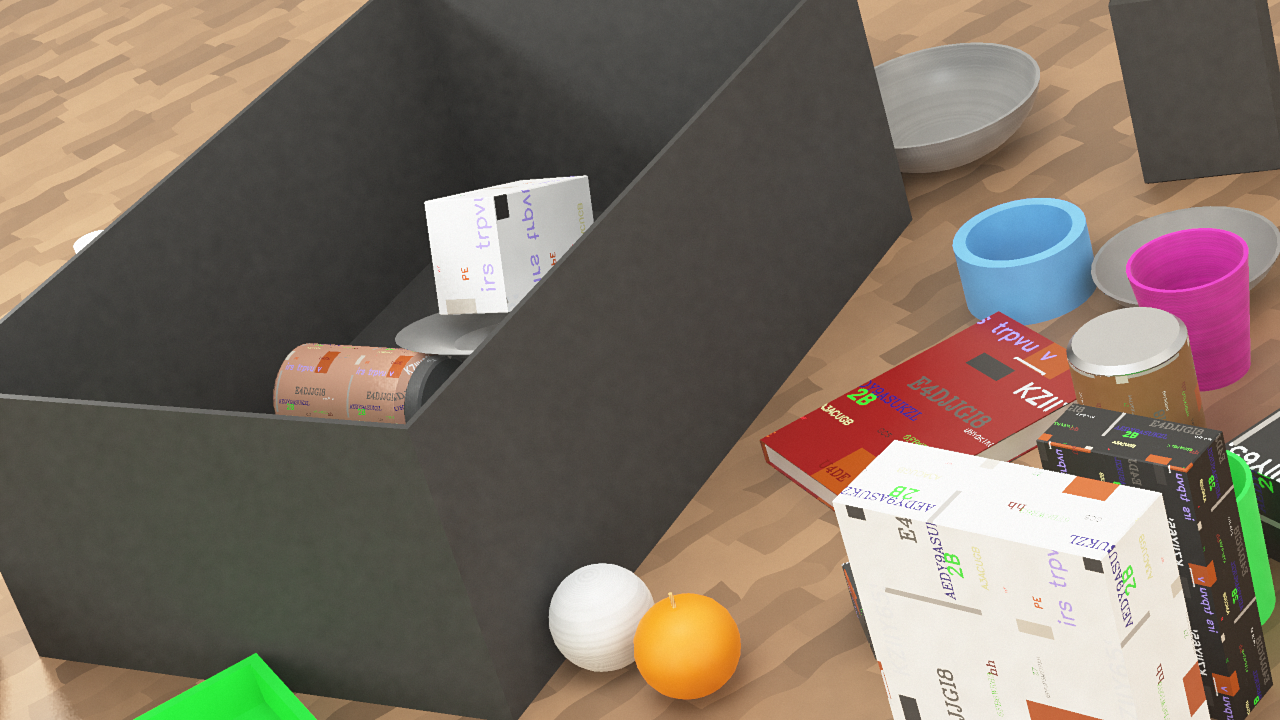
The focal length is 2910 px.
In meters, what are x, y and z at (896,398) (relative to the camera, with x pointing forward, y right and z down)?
(1.956, 0.172, 0.026)

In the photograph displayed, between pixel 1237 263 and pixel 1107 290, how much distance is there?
12.5cm

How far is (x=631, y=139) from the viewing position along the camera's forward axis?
2290 mm

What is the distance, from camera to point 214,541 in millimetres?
1834

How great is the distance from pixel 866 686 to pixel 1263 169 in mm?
606

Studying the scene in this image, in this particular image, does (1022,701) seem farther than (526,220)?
No

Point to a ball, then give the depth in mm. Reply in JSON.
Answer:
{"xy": [598, 616], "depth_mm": 1770}

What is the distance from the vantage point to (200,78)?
2.834 meters

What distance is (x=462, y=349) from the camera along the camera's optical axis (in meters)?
2.100

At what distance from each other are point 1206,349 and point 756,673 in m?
0.371

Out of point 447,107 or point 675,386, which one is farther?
point 447,107

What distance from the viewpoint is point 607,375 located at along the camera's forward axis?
1.859 meters

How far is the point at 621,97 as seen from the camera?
227.0cm

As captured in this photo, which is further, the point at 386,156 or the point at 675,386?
the point at 386,156

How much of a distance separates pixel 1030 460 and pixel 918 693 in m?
0.367

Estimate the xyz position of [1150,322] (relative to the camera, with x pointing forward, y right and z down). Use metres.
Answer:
(1.778, 0.312, -0.023)

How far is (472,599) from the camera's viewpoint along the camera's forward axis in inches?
68.76

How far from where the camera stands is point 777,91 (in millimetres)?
2024
